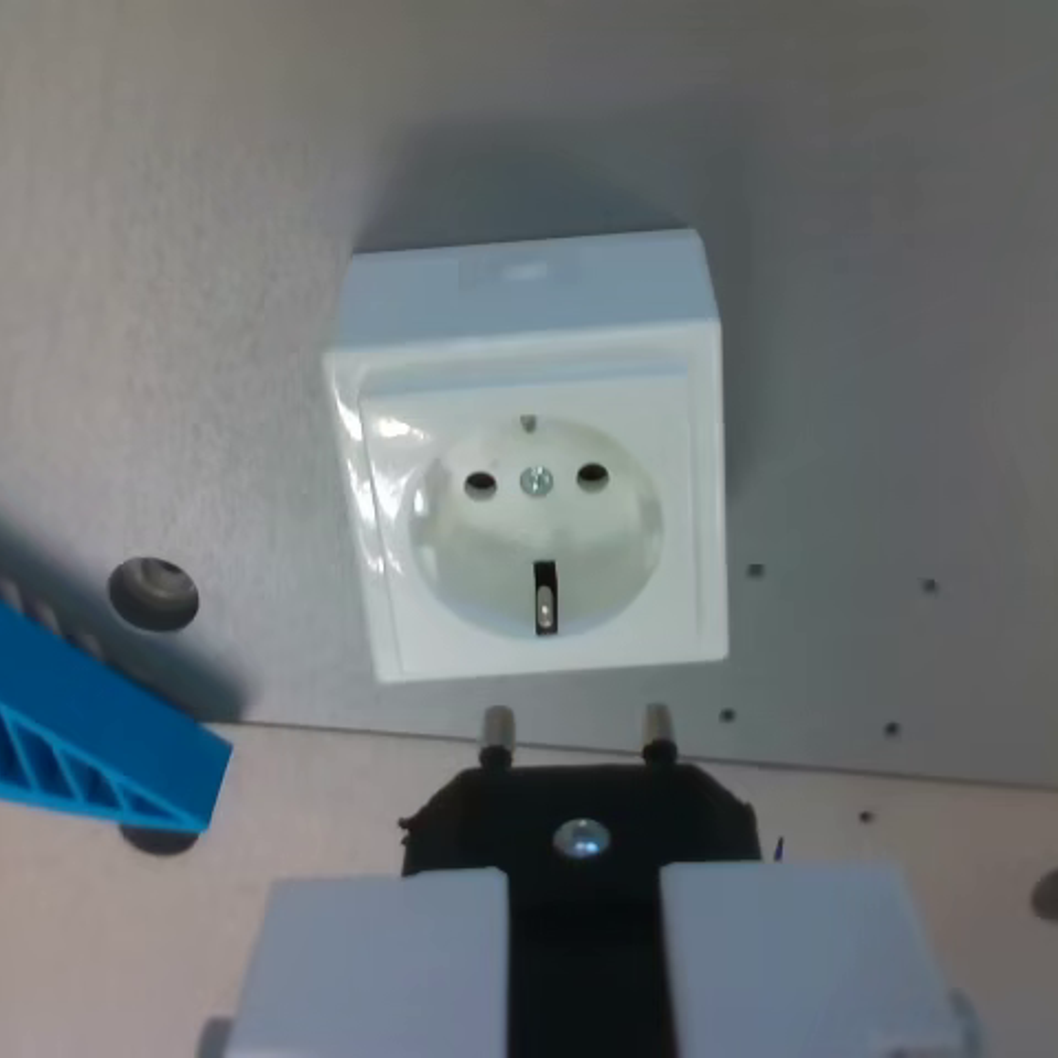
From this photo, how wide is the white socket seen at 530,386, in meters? That'd be about 0.059 m.
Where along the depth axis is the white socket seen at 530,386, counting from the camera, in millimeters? Around 202 mm.
